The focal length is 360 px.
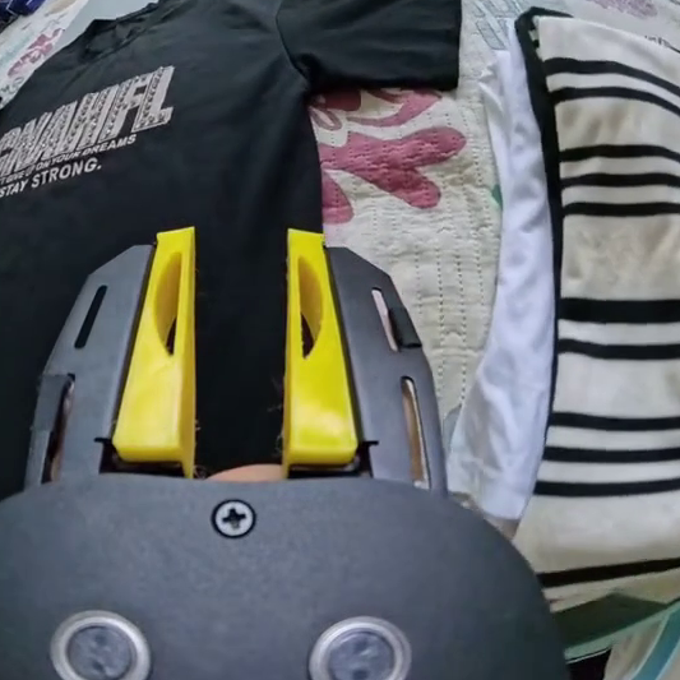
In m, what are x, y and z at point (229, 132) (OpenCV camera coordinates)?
(-0.111, -0.220, 0.327)

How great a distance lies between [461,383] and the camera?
0.907 feet

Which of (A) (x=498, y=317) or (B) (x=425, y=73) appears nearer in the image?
(A) (x=498, y=317)

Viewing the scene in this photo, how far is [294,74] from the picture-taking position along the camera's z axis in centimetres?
33.6

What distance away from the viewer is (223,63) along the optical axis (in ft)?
1.161

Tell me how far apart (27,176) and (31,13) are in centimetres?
136.6

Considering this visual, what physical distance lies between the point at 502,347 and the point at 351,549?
0.224 meters

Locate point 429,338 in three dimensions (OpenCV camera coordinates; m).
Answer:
(0.069, 0.001, 0.285)

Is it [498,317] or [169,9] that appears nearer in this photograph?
[498,317]

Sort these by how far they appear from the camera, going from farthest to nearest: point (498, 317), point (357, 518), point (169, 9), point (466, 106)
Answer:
point (169, 9), point (466, 106), point (498, 317), point (357, 518)

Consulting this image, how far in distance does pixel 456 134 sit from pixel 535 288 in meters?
0.169

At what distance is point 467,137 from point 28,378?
516 mm

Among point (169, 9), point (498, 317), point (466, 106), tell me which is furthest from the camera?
point (169, 9)

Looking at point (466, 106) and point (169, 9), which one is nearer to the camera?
point (466, 106)

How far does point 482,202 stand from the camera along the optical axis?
0.303 meters

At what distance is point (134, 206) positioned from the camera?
1.050 ft

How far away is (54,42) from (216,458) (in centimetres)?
113.0

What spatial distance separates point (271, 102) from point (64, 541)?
41.6 cm

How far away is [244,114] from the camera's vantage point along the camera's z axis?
0.332m

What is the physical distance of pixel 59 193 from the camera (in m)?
0.341

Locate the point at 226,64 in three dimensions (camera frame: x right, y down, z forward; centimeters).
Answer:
(-12.9, -34.9, 35.3)

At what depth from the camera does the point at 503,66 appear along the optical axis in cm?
27.9

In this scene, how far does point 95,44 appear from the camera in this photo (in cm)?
43.1
